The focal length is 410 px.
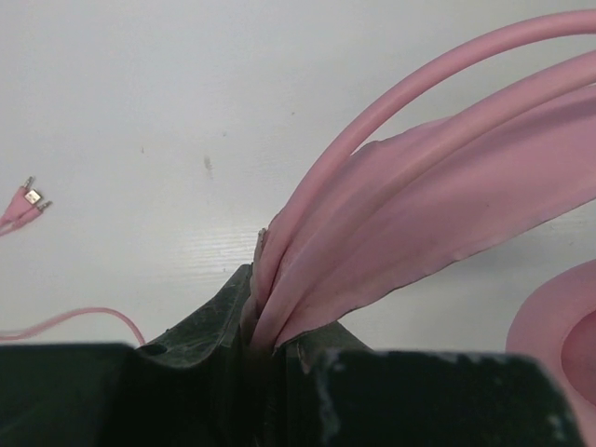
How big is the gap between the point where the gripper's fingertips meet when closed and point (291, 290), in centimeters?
5.7

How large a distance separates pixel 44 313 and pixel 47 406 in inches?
18.30

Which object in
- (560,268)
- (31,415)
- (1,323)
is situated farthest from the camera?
(1,323)

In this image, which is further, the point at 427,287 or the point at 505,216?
the point at 427,287

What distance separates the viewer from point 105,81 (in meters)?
0.44

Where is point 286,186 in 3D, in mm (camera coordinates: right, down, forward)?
(-12, -38, 415)

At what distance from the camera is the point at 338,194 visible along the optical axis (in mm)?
99

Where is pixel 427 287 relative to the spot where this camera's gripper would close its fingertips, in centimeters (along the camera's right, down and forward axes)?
(13.5, 4.4, 24.5)

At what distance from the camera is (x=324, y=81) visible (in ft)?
1.40

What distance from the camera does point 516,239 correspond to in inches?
15.49

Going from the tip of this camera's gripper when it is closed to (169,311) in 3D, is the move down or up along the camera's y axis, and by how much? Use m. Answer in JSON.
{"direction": "down", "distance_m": 0.072}

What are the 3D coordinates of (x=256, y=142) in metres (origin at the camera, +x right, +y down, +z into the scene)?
(-0.044, -0.085, 0.423)

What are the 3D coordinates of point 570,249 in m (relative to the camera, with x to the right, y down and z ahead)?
(0.260, 0.025, 0.390)

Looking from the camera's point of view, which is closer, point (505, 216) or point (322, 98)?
point (505, 216)

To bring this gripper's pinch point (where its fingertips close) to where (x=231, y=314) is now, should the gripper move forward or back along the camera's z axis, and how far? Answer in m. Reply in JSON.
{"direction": "back", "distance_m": 0.054}

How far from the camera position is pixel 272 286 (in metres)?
0.10

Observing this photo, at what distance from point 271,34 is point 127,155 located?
0.20m

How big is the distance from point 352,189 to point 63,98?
462 mm

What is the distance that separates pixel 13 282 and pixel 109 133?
191 mm

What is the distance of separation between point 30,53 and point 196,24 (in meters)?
0.20

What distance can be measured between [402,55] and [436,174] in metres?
0.38

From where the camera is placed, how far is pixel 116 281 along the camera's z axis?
414 millimetres

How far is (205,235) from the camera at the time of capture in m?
0.41

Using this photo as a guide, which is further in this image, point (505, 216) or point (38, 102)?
point (38, 102)

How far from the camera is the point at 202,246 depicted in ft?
1.35

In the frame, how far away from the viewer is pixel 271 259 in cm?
10.2

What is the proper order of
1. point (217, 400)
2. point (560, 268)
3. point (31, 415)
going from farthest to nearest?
point (560, 268)
point (217, 400)
point (31, 415)
